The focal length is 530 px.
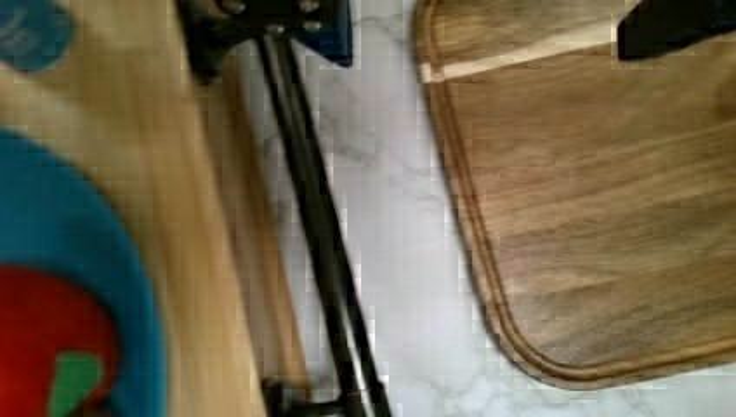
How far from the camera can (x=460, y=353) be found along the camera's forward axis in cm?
36.0

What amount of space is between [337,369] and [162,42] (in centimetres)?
18.6

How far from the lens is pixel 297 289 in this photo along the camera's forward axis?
14.51 inches

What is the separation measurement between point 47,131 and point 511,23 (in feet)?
0.982

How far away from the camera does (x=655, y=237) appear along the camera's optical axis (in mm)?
354

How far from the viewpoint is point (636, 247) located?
35.3cm

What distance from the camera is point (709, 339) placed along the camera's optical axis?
1.121 feet

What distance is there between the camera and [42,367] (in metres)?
0.177

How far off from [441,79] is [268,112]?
0.128 m

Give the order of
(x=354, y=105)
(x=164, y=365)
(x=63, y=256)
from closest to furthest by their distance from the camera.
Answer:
(x=164, y=365), (x=63, y=256), (x=354, y=105)

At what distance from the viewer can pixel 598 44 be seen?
379 mm

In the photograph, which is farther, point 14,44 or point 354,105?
point 354,105

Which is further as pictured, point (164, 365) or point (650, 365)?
point (650, 365)

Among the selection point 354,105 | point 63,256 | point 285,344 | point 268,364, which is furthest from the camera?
point 354,105

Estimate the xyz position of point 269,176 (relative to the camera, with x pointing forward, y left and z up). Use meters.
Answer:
(0.383, 0.076, 0.019)

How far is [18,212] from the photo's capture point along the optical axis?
248 millimetres

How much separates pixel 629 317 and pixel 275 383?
0.743 ft

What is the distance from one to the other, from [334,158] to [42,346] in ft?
0.781

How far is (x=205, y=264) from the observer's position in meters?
0.246

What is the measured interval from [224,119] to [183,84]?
7.2cm

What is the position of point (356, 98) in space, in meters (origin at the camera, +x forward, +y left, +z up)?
(0.395, 0.014, 0.077)

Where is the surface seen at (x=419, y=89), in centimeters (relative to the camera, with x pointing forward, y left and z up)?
(39.3, -3.2, 8.3)

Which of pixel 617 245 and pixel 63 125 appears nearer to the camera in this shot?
pixel 63 125
